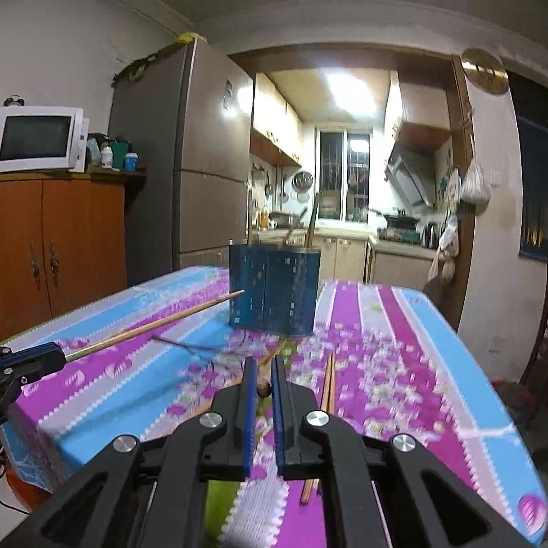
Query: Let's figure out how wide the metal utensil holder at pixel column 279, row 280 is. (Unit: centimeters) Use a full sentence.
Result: From the image, the width of the metal utensil holder at pixel column 279, row 280 is estimated at 14 cm.
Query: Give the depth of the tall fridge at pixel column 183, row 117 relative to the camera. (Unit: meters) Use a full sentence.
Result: The range from the camera to the tall fridge at pixel column 183, row 117 is 0.92 m.
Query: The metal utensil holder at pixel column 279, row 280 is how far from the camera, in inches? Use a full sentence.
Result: Along the camera's viewing axis, the metal utensil holder at pixel column 279, row 280 is 16 in out.
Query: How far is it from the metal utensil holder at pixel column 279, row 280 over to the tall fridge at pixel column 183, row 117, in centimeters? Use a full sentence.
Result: The direct distance between the metal utensil holder at pixel column 279, row 280 and the tall fridge at pixel column 183, row 117 works out to 94 cm.
